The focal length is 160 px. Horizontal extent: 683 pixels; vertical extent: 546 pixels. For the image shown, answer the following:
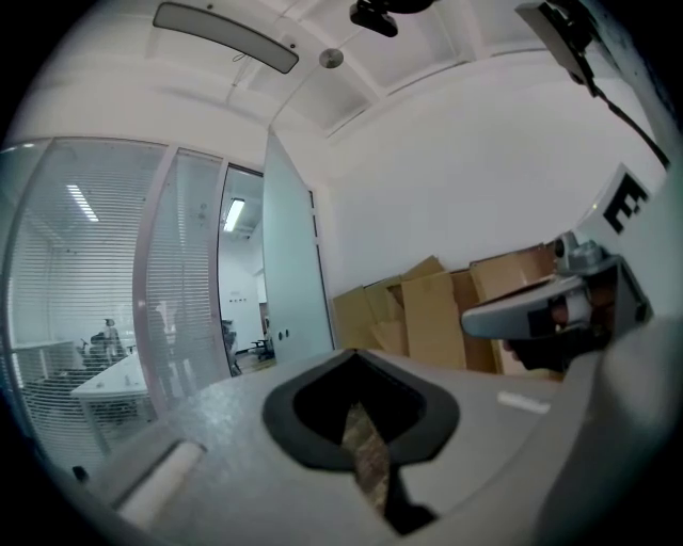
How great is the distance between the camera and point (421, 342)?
754mm

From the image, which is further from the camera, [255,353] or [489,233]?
[255,353]

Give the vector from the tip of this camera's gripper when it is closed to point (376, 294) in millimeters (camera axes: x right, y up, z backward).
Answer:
(191, -124, -969)

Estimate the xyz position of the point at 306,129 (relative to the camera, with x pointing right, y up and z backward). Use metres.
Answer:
(-0.525, 1.816, -1.657)

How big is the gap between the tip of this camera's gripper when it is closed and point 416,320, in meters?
0.820

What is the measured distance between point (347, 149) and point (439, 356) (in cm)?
217.2

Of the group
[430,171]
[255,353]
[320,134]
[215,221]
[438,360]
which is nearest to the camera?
[438,360]

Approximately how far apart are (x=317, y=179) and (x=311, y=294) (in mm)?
1274

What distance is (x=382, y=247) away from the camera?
4.129 feet

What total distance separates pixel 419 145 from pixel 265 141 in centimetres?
140.8

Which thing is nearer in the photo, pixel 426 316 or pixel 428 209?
pixel 426 316

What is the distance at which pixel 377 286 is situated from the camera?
1082 mm

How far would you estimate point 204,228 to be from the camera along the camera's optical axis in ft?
2.491

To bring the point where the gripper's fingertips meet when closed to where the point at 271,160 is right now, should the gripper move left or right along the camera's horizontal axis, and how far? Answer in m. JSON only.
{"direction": "left", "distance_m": 0.430}

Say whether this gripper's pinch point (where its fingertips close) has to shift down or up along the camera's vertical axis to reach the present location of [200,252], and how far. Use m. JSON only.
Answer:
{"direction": "up", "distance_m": 0.150}

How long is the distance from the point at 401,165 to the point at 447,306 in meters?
1.185

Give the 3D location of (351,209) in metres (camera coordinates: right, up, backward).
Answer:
(0.043, 0.580, -1.502)

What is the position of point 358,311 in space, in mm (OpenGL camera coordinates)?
(79, -314, -1142)

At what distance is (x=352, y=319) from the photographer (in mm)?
1149

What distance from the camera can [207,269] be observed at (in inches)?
29.33

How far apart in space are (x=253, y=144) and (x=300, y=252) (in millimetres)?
1110

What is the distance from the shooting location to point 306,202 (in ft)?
4.655

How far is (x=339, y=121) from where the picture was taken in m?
1.779

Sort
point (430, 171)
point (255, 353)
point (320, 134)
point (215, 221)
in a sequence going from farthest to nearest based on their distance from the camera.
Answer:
point (255, 353) > point (320, 134) > point (430, 171) > point (215, 221)

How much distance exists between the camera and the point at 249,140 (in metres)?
1.048

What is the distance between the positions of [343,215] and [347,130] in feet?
4.273

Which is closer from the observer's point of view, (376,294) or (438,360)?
(438,360)
